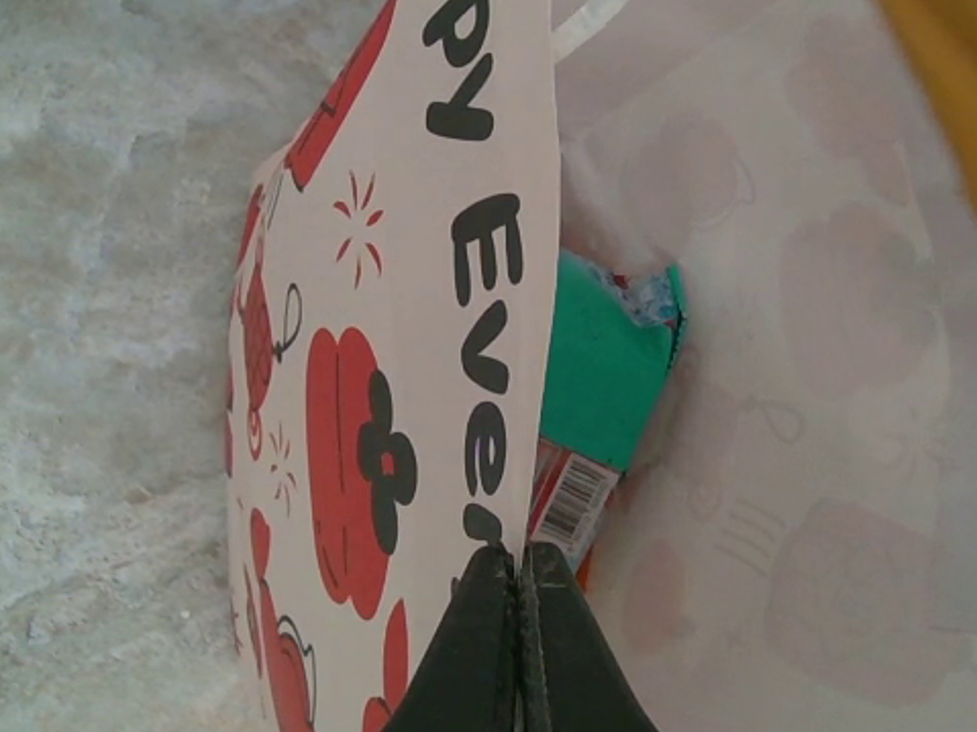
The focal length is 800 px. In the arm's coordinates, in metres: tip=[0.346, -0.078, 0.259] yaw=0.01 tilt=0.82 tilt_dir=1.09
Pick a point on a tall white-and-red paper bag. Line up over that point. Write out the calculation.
Tall white-and-red paper bag: pixel (386, 429)
Going straight down, the gripper lands at: (429, 567)
Gap right in the image ≈ -0.005 m
Gap up in the image ≈ 0.021 m
Image right, in the arm's axes = (cos(yaw), sin(yaw)) = (cos(0.01), sin(0.01)) = (1.000, 0.010)
Image up, in the arm's axes = (-sin(yaw), cos(yaw)) = (-0.010, 1.000)
Move = gap right × image right + gap up × image up = -0.005 × (1.000, 0.010) + 0.021 × (-0.010, 1.000) = (-0.005, 0.021) m
New position = tip + move = (0.346, -0.078) + (-0.005, 0.021) = (0.341, -0.057) m
Distance to move = √((-0.005)² + 0.021²) = 0.022 m
Lined up before moving (within 0.02 m)? 0.022 ≥ 0.02, so no
